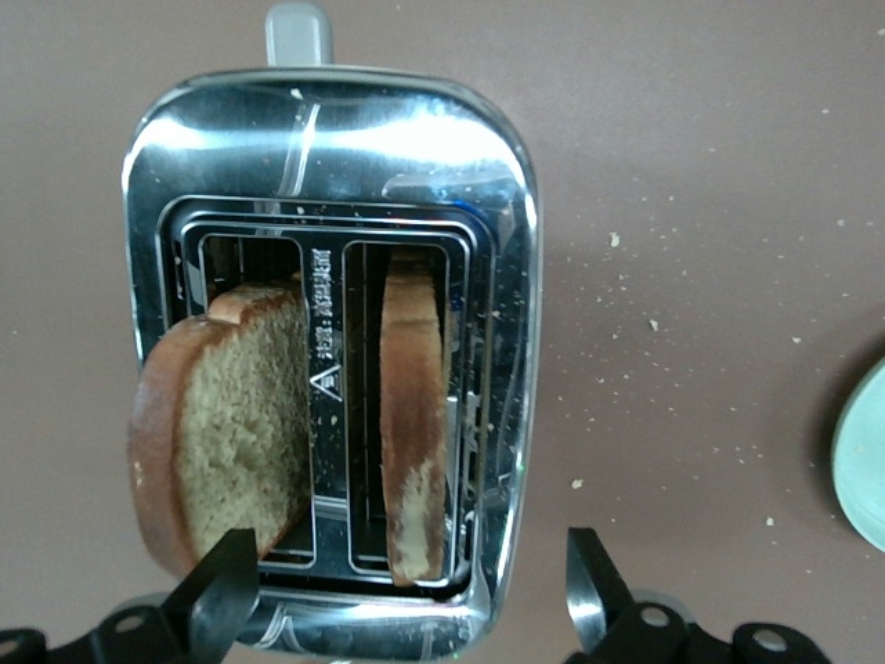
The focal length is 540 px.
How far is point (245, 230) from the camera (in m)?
0.19
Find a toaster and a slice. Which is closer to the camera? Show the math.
Toaster: at (274, 172), depth ~ 17.7 cm
Slice: at (412, 376), depth ~ 15.5 cm
Depths: 15.5 < 17.7
Answer: slice
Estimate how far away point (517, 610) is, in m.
0.45
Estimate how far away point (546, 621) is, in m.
0.45
